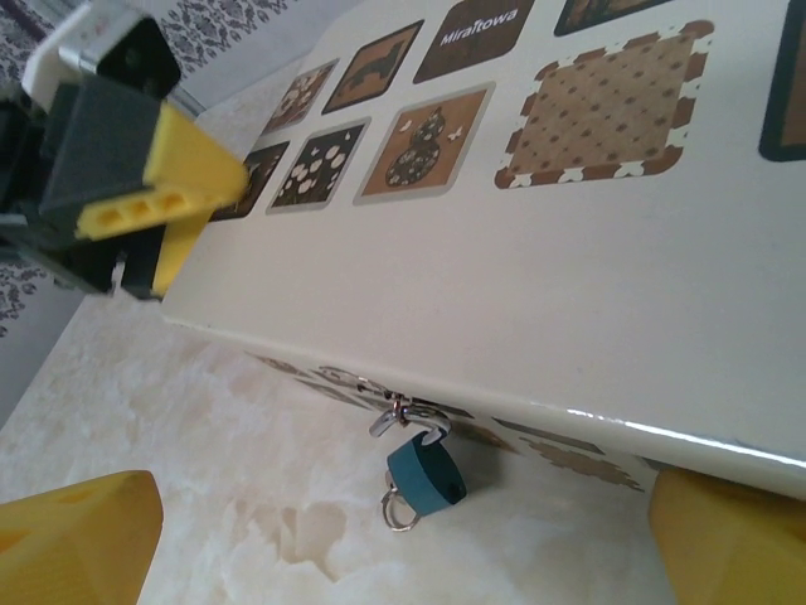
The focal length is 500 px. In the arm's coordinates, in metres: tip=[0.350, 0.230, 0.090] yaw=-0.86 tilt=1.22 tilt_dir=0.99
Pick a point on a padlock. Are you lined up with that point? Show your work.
Padlock: pixel (423, 475)
Spot straight below the gripper: (567, 565)
Gap right in the picture ≈ -0.033 m
Gap up in the picture ≈ 0.027 m
Picture right, in the arm's axes = (cos(yaw), sin(yaw)) = (cos(-0.86), sin(-0.86)) = (0.652, -0.758)
Picture up, in the arm's axes = (-sin(yaw), cos(yaw)) = (0.758, 0.652)
Move = gap right · picture right + gap up · picture up = -0.033 · (0.652, -0.758) + 0.027 · (0.758, 0.652) = (-0.001, 0.043) m
Goal = tip + move = (0.350, 0.230) + (-0.001, 0.043) = (0.349, 0.273) m
Length of the move = √((-0.001)² + 0.043²) = 0.043 m
Lined up (within 0.02 m)? 0.043 ≥ 0.02, so no
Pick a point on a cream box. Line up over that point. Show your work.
Cream box: pixel (504, 290)
Spot straight below the gripper: (567, 565)
Gap right in the picture ≈ 0.028 m (measured parallel to the ground, though from here the point appears left of the landing spot)
Gap up in the picture ≈ 0.034 m
Picture right, in the arm's axes = (cos(yaw), sin(yaw)) = (cos(-0.86), sin(-0.86)) = (0.652, -0.758)
Picture up, in the arm's axes = (-sin(yaw), cos(yaw)) = (0.758, 0.652)
Move = gap right · picture right + gap up · picture up = 0.028 · (0.652, -0.758) + 0.034 · (0.758, 0.652) = (0.044, 0.001) m
Goal = tip + move = (0.350, 0.230) + (0.044, 0.001) = (0.394, 0.231) m
Length of the move = √(0.044² + 0.001²) = 0.044 m
Lined up already (within 0.02 m)? 0.044 ≥ 0.02, so no
